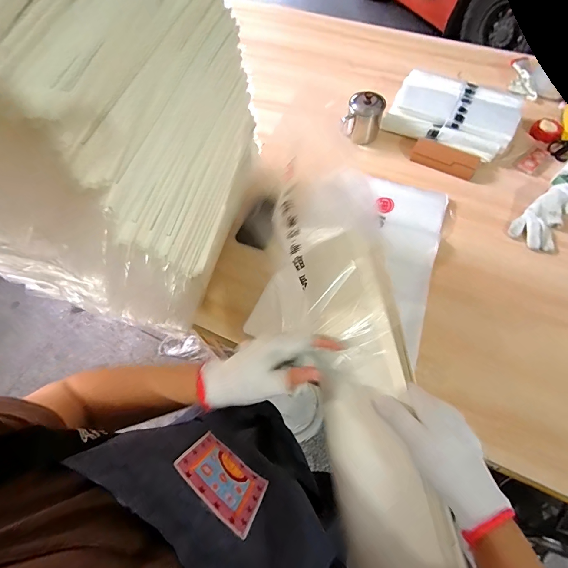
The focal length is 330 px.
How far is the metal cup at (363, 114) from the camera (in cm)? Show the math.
Edges: (372, 91), (356, 144)
True size ≈ 14.2 cm
Apparent size = √((372 − 356)² + (144 − 91)²) = 55 px
Depth = focal length × true size ÷ apparent size = 330 × 14.2 ÷ 55 = 85.2 cm
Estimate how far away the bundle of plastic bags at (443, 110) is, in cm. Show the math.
Edges: (395, 95), (515, 133)
True size ≈ 32.7 cm
Apparent size = √((515 − 395)² + (133 − 95)²) = 126 px
Depth = focal length × true size ÷ apparent size = 330 × 32.7 ÷ 126 = 85.6 cm
